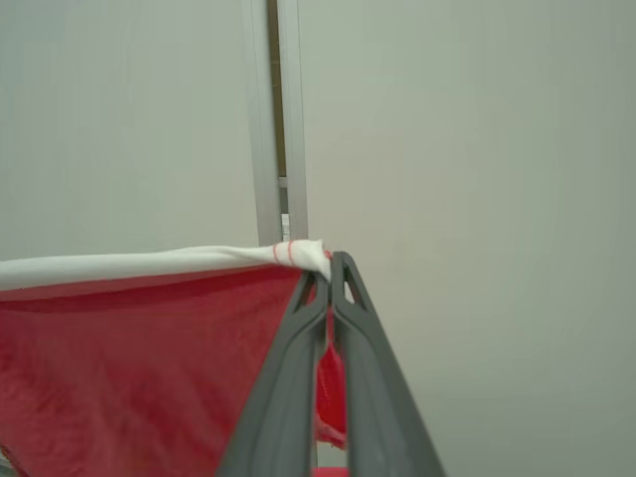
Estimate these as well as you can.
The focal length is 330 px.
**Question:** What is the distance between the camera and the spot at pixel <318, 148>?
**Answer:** 18.7 inches.

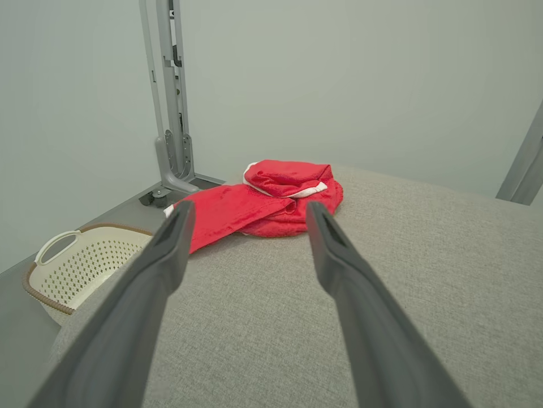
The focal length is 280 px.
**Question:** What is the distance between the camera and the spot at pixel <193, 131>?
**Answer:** 39.2 inches.

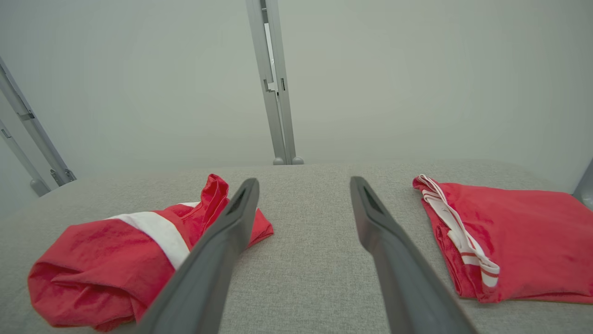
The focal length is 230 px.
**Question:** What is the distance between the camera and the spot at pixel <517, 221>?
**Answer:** 9.6 inches.

